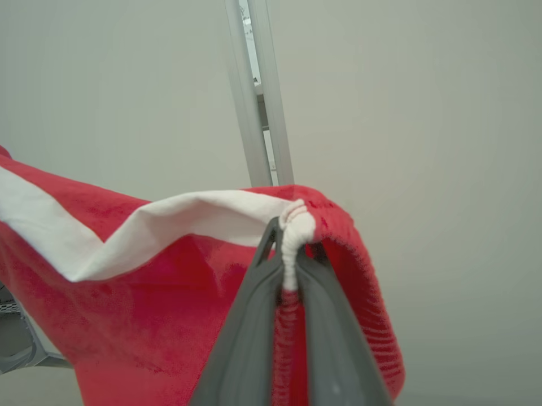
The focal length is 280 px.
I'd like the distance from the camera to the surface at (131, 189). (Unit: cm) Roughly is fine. 61 cm
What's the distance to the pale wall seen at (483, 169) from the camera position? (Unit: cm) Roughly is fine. 39 cm
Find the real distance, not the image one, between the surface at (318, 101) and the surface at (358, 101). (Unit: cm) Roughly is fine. 6 cm
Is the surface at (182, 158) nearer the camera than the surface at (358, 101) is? nope
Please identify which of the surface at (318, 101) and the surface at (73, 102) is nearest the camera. the surface at (318, 101)
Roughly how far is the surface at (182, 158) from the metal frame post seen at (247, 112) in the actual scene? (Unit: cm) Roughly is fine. 16 cm
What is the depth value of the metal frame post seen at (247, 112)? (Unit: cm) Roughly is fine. 48 cm
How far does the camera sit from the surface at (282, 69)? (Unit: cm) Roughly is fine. 44 cm
